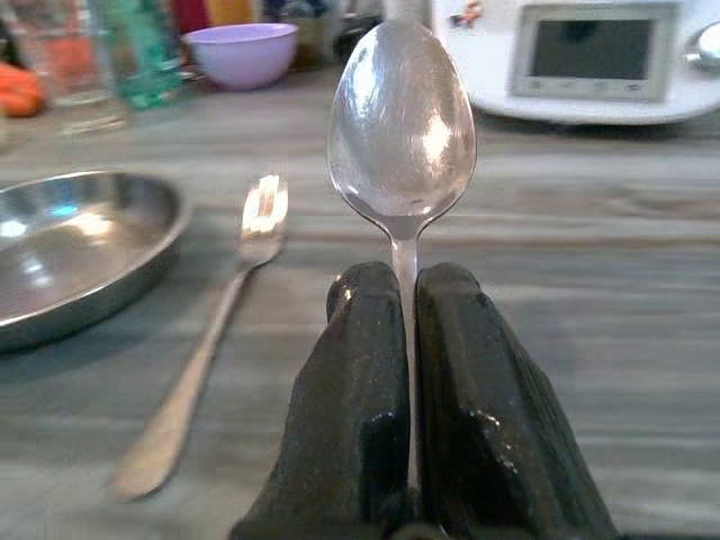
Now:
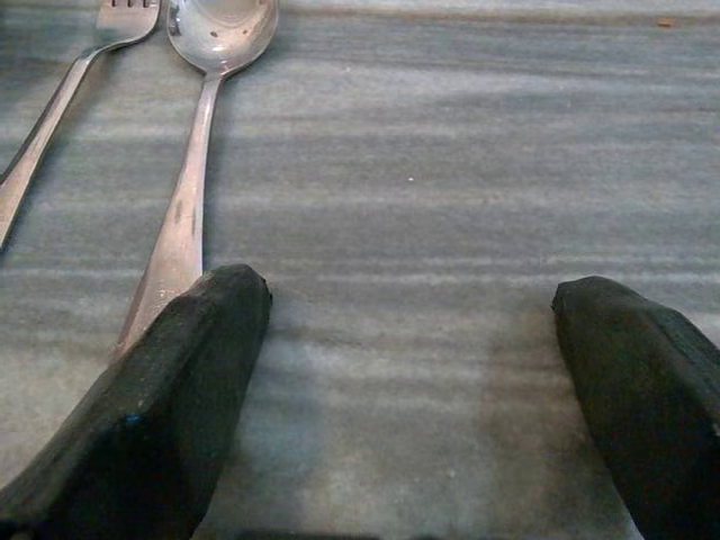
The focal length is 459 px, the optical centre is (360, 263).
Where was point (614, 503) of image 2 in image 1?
out of view
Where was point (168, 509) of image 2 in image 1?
on the gripper
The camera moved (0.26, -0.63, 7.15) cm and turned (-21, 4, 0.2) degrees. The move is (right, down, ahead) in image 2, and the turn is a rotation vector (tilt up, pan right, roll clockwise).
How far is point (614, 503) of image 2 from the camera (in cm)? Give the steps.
In image 1: out of view, so can't triangulate
Estimated depth ≈ 8.0 cm
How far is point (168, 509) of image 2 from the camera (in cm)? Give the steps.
In image 1: it moves with the camera, so can't triangulate
Estimated depth ≈ 6.1 cm
